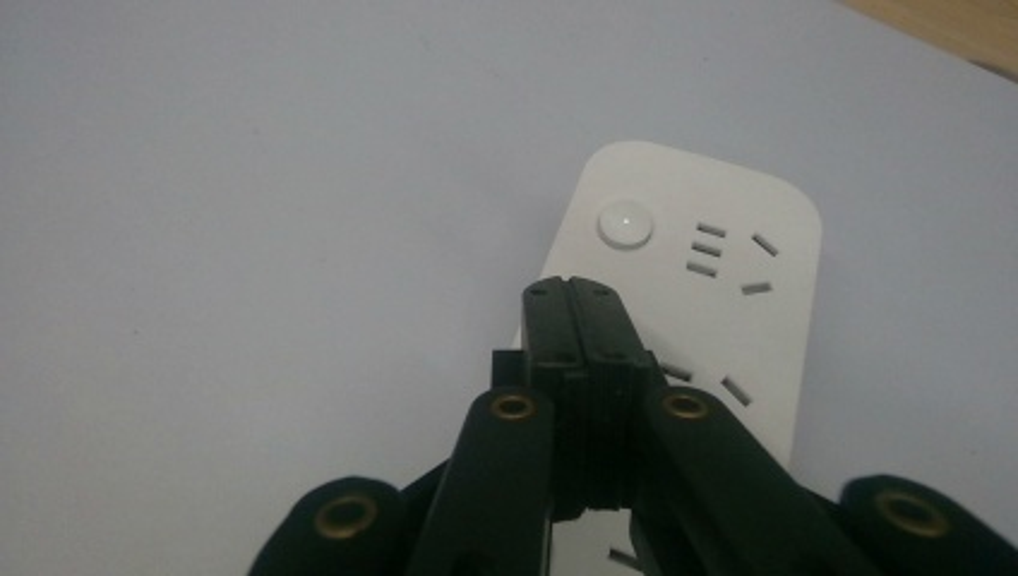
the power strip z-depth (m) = 0.14
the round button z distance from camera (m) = 0.14
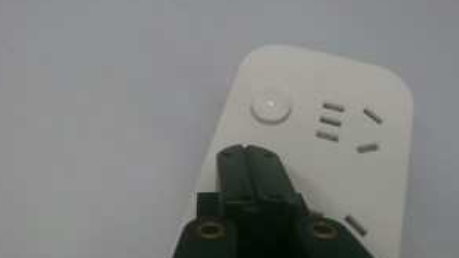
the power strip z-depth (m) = 0.12
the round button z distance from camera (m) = 0.12
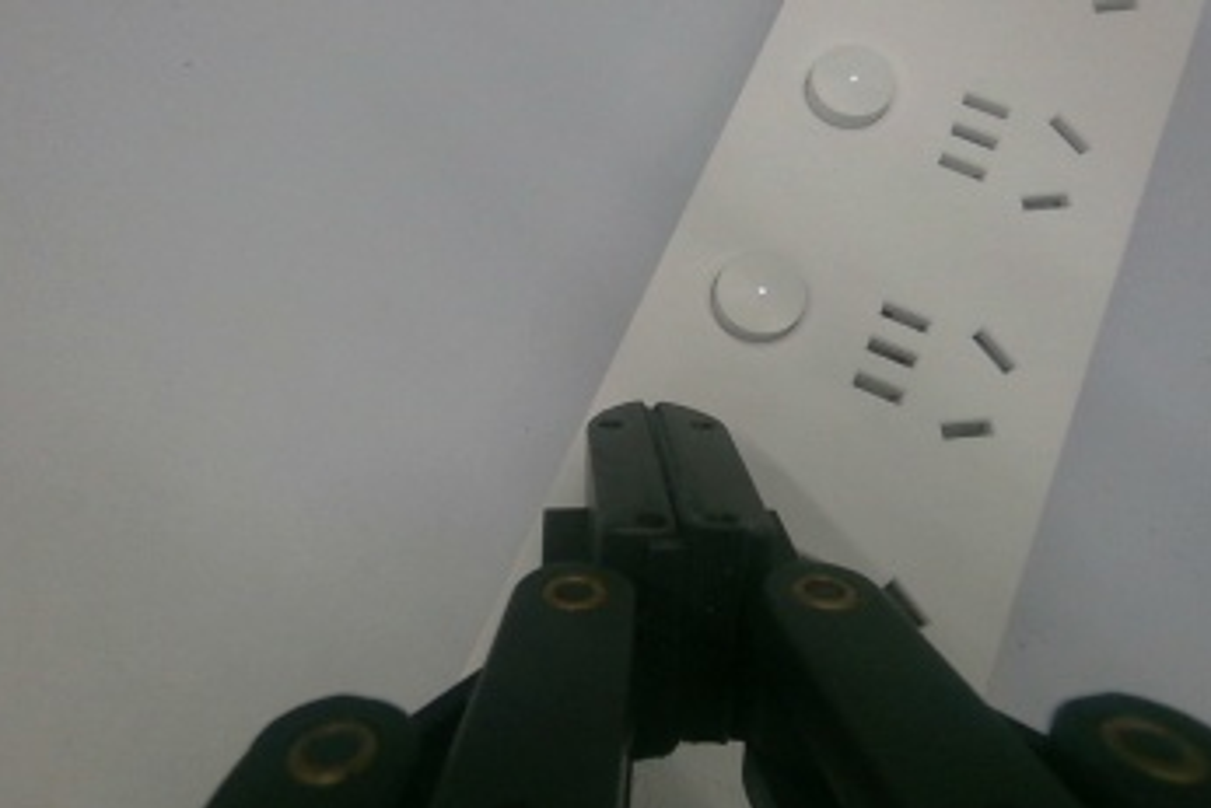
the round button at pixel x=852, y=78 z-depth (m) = 0.13
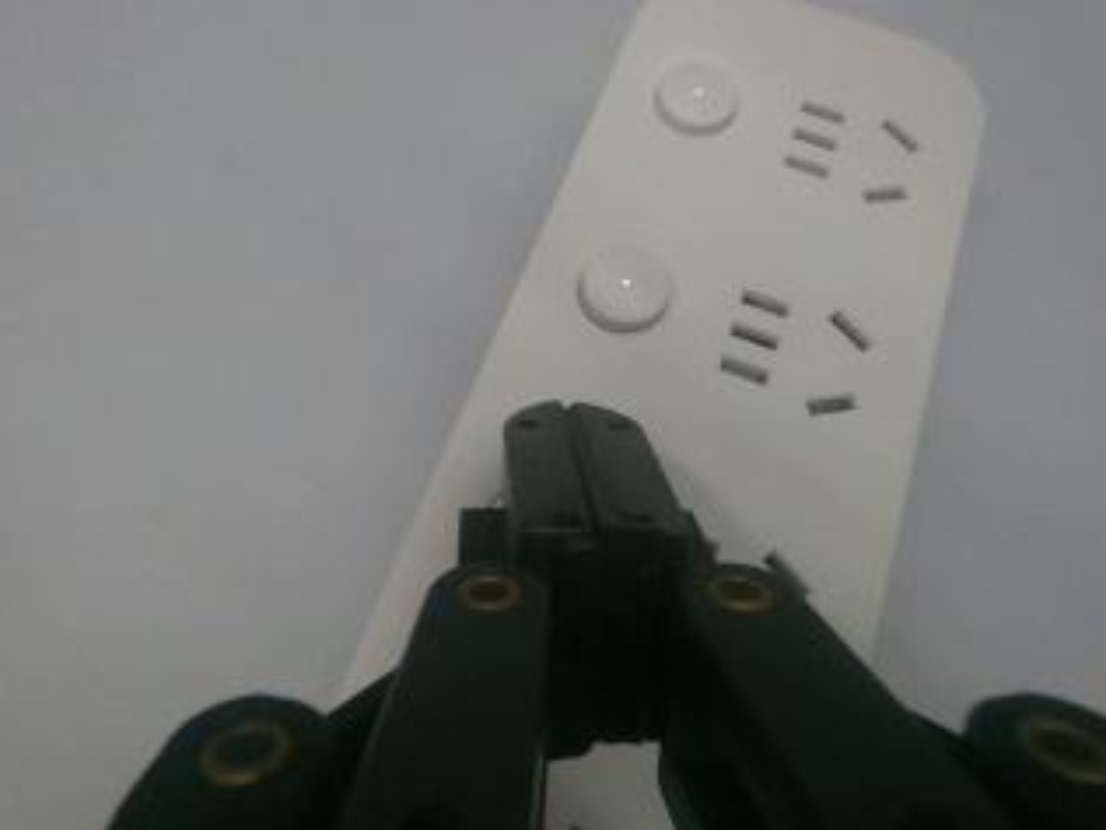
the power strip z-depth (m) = 0.12
